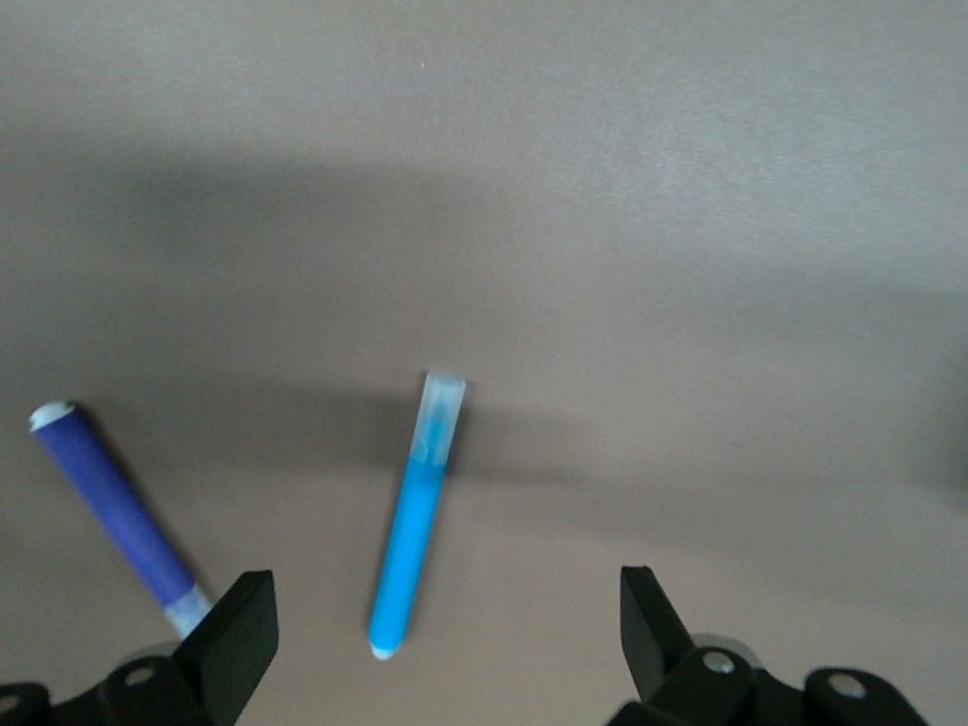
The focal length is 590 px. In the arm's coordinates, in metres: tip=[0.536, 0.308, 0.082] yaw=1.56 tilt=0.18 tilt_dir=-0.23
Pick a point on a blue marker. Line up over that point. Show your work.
Blue marker: pixel (442, 400)
Going straight down, the gripper lands at: (466, 453)
Error right in the image ~ -0.008 m
Error up in the image ~ 0.025 m
Image right, in the arm's axes = (cos(yaw), sin(yaw)) = (cos(1.56), sin(1.56)) = (0.011, 1.000)
Image up, in the arm's axes = (-sin(yaw), cos(yaw)) = (-1.000, 0.011)
Move = error right * image right + error up * image up = -0.008 * (0.011, 1.000) + 0.025 * (-1.000, 0.011) = (-0.025, -0.008) m
New position = tip + move = (0.536, 0.308) + (-0.025, -0.008) = (0.511, 0.300) m
Length of the move = sqrt((-0.025)**2 + (-0.008)**2) = 0.026 m
Lined up already (within 0.02 m)? 0.026 >= 0.02, so no
